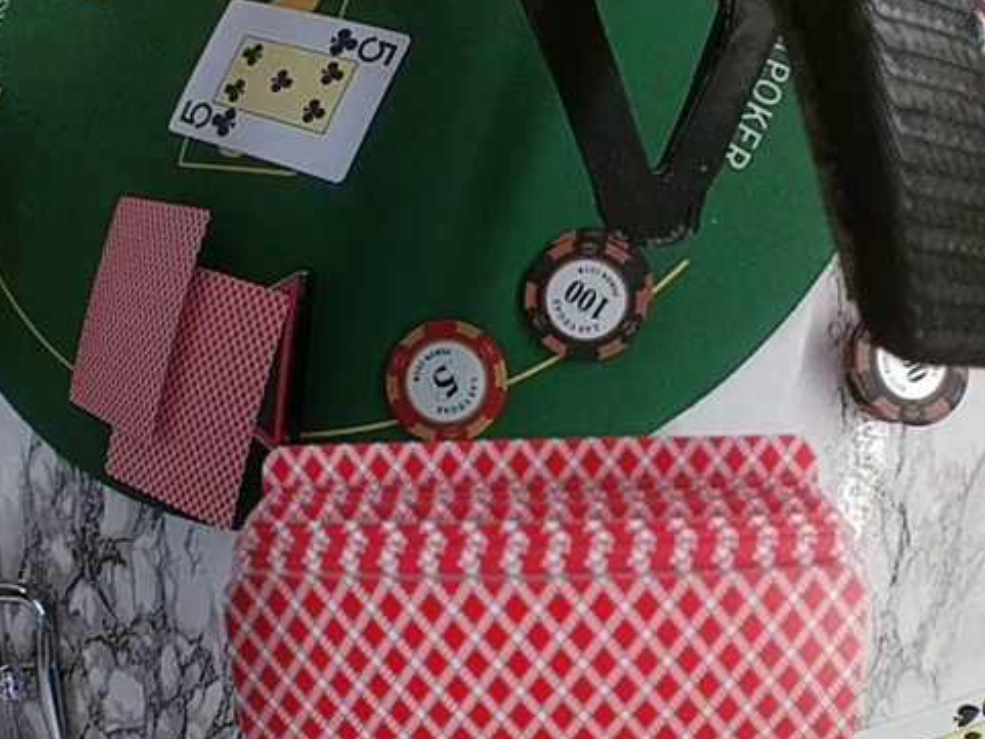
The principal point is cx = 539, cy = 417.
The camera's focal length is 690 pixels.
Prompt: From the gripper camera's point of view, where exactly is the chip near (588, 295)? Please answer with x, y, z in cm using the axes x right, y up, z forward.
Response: (1.6, 3.9, 22.1)

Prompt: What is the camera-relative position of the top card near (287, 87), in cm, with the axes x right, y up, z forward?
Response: (-9.7, 12.7, 23.4)

